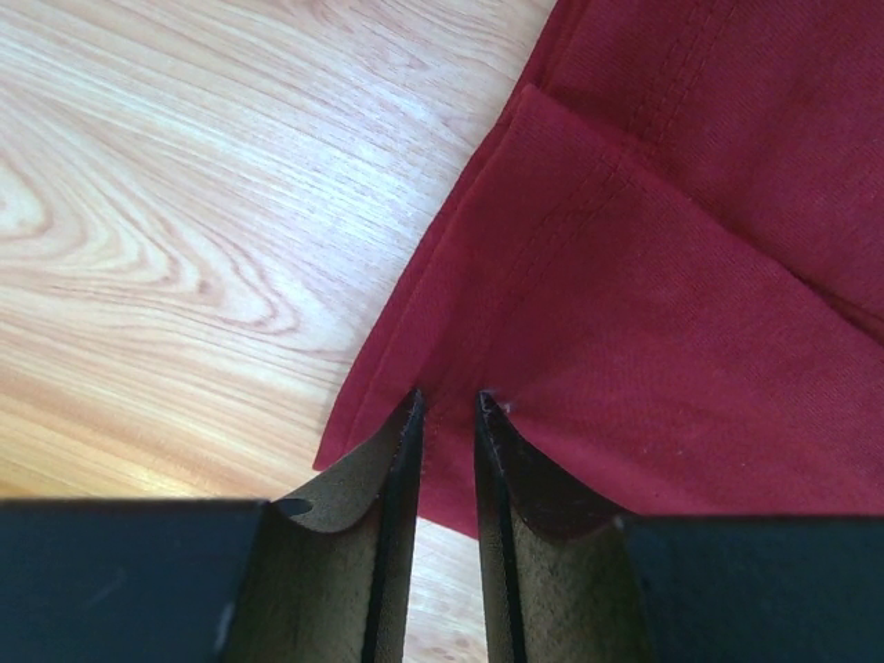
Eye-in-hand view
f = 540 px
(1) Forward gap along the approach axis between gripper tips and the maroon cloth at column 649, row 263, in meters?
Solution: approximately 0.012 meters
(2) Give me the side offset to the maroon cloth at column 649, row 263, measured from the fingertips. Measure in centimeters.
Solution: 4.7 centimeters right
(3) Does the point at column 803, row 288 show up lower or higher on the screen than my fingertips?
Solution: higher
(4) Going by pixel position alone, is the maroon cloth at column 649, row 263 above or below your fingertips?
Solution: above
